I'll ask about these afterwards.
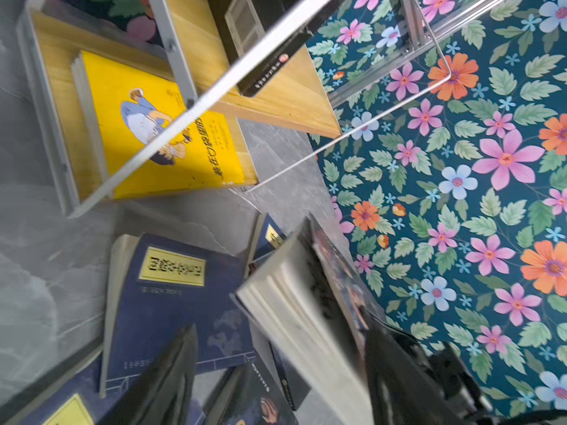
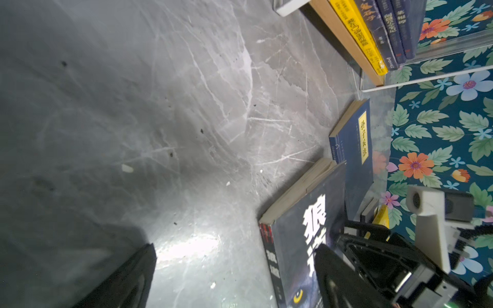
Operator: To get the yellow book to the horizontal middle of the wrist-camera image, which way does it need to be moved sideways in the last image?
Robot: Left.
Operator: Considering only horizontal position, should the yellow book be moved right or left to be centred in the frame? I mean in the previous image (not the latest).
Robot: Right.
